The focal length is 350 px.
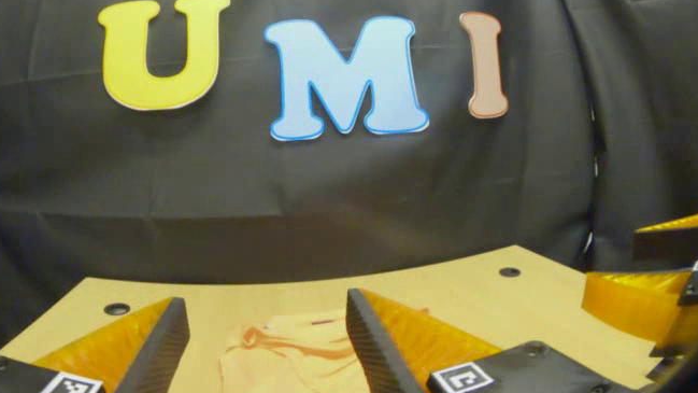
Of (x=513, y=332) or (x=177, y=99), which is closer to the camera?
(x=513, y=332)

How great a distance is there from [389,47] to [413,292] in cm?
68.2

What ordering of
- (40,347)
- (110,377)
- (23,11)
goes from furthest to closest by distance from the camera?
(23,11), (40,347), (110,377)

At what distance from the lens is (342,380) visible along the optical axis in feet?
1.51

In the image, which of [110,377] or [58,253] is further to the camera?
[58,253]

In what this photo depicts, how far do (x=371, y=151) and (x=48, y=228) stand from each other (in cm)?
92.0

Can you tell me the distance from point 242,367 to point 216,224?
433 mm

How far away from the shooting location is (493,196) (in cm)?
95.3

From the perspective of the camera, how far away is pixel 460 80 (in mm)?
885

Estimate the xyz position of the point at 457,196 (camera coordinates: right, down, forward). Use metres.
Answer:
(0.302, 0.009, 0.924)

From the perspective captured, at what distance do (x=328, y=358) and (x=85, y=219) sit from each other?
2.359ft

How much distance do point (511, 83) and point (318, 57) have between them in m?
0.60

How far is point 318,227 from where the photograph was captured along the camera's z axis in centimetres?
84.2

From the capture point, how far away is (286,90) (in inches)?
30.95

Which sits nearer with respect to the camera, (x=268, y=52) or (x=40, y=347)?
(x=40, y=347)

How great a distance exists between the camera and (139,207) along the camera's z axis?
74.4 centimetres

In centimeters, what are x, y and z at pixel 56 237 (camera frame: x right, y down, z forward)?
(-78.2, 17.2, 69.5)

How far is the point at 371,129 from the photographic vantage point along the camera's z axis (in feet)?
2.79

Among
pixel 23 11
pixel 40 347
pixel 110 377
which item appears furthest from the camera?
pixel 23 11

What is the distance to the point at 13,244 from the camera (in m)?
0.66

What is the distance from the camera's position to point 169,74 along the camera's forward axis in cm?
72.9

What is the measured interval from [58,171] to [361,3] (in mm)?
995

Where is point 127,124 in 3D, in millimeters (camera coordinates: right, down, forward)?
(-550, -194, 713)
